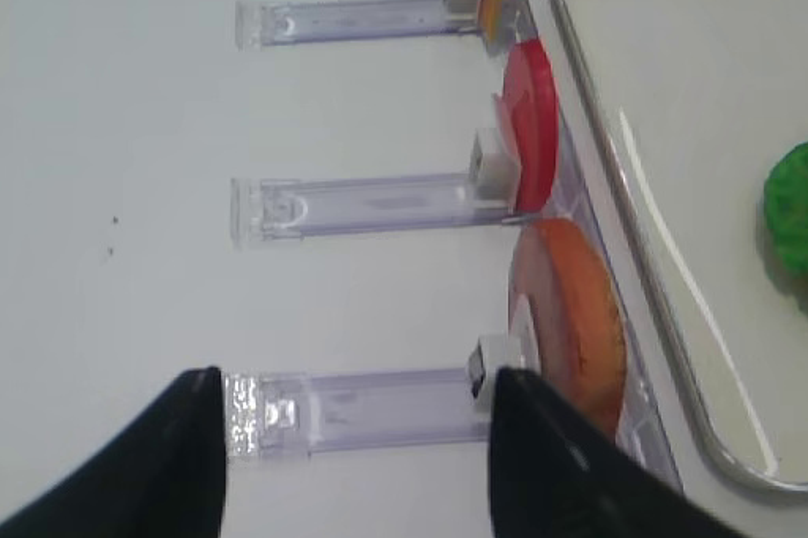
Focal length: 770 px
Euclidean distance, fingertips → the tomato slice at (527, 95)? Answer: 26.4 centimeters
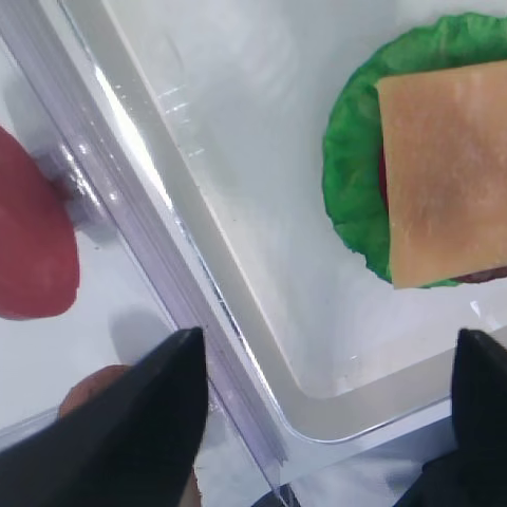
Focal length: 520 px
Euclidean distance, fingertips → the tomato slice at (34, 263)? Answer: 12.3 centimeters
